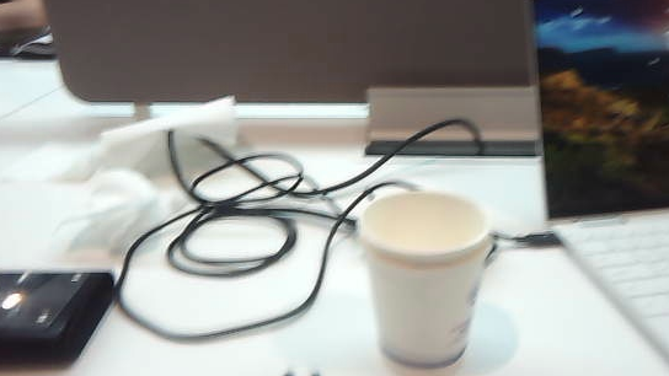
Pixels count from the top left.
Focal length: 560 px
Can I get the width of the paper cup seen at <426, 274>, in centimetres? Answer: 6.4 centimetres.
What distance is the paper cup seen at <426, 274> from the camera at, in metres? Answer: 0.284 metres.
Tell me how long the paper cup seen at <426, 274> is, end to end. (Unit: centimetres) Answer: 10.1 centimetres.
